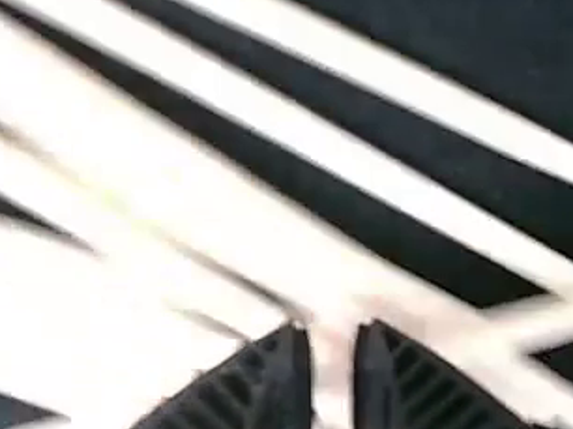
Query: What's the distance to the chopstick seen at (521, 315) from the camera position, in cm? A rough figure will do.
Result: 14 cm
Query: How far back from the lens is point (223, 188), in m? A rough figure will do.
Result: 0.14 m
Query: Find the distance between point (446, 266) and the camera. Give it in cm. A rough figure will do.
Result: 14 cm
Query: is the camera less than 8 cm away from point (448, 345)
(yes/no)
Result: no
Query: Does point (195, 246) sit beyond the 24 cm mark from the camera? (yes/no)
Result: no
